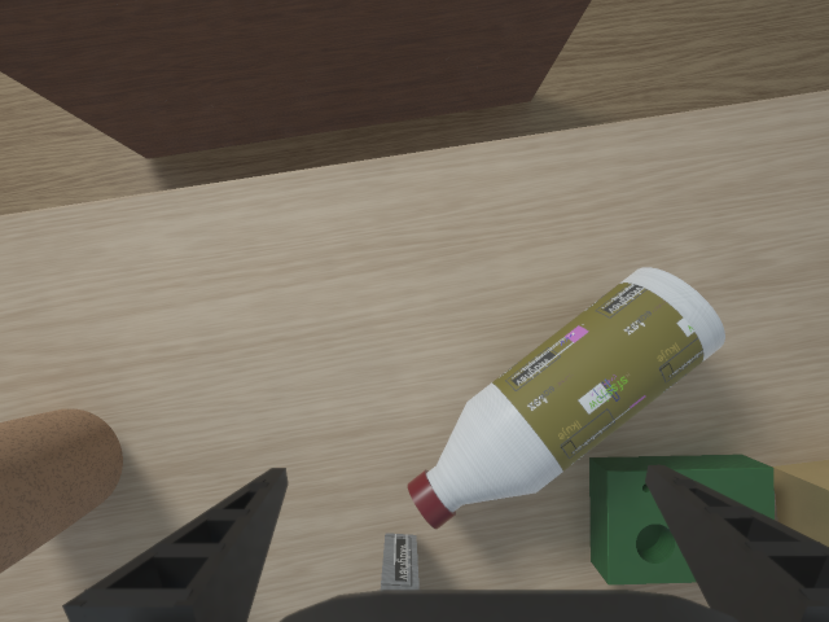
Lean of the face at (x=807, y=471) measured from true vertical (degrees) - 0°
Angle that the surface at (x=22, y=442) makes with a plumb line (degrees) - 1°
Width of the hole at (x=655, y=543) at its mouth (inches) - 1.0 inches
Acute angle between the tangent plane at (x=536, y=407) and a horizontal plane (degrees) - 28°
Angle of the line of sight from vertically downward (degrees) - 1°
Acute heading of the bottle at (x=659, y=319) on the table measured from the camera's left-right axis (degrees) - 38°
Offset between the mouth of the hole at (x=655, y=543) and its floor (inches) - 0.6 inches
